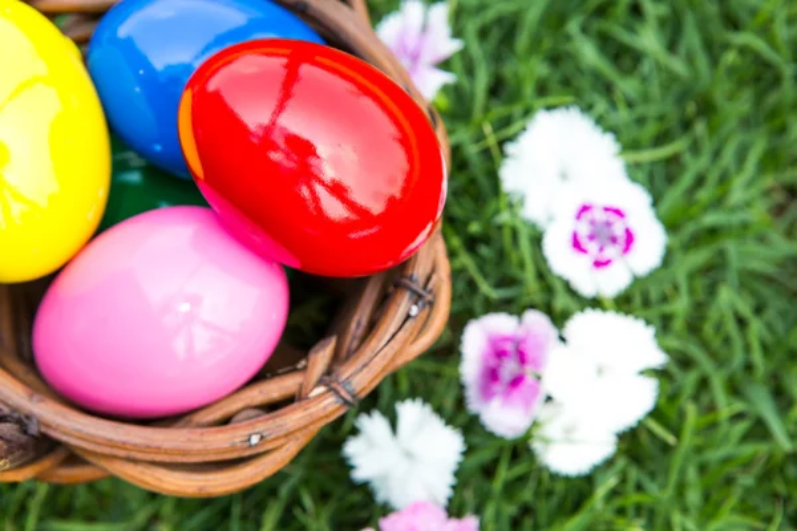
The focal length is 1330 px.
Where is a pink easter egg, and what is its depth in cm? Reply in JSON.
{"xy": [158, 317], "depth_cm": 28.5}
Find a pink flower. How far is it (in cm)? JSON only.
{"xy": [506, 368], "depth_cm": 33.4}
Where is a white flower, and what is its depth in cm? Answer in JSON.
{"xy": [558, 159], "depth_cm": 34.6}
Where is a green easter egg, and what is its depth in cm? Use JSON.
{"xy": [142, 187], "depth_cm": 31.8}
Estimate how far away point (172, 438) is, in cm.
28.3
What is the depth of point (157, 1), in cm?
30.0
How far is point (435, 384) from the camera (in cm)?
35.1
